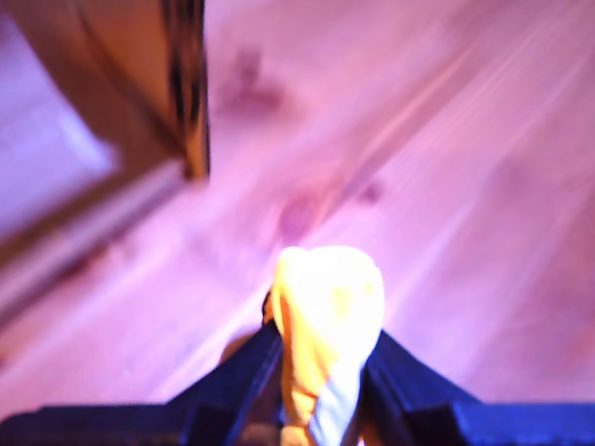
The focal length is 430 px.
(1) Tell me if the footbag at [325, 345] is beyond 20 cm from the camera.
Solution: no
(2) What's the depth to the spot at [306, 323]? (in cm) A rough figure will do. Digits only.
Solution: 9
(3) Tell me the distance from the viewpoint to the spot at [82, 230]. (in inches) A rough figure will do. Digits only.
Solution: 8
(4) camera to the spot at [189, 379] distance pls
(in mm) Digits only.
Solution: 187
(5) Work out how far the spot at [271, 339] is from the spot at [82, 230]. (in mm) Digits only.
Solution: 148
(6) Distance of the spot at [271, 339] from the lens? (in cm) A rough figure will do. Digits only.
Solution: 11
